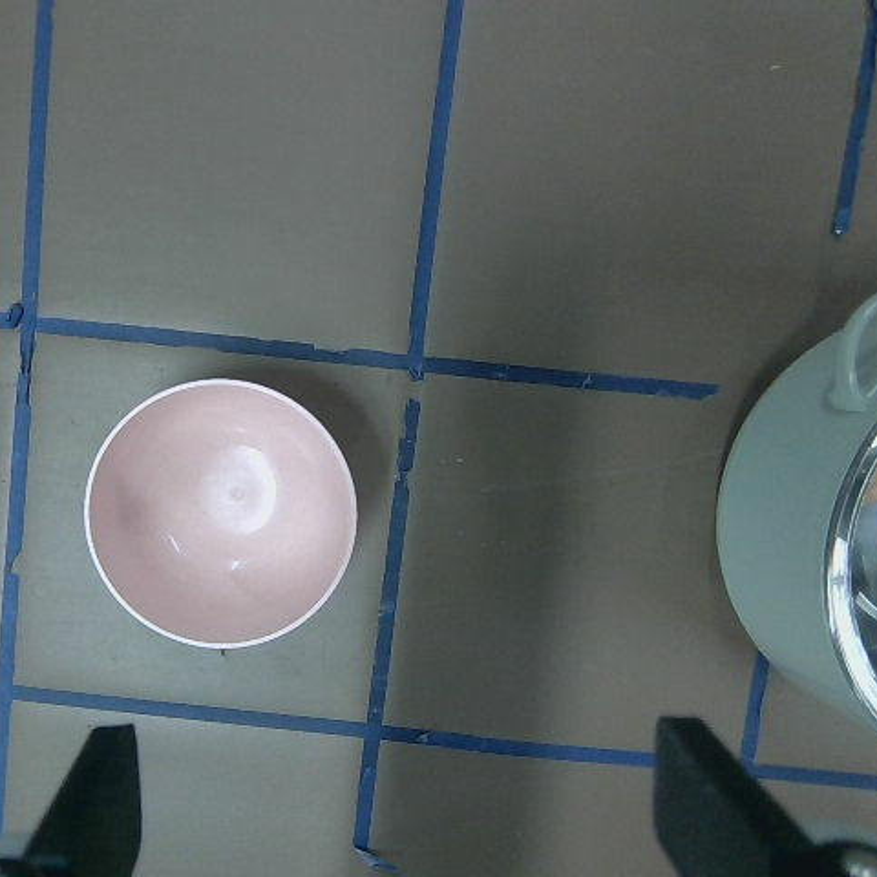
hand lateral shift for the lid: Right 25.2 centimeters
the pink bowl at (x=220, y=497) left-right offset from the gripper axis: Left 7.9 centimeters
TCP to the lid along tool axis: 24.7 centimeters
depth of the pink bowl: 51.9 centimeters
